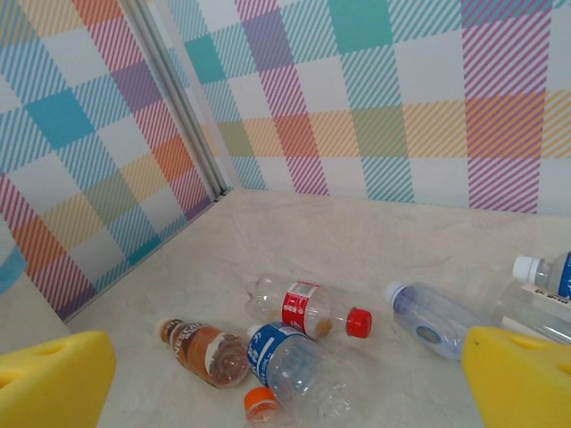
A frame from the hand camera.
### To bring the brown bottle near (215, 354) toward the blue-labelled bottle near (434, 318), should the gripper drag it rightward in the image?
Yes.

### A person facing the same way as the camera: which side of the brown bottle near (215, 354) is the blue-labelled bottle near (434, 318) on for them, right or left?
Right.

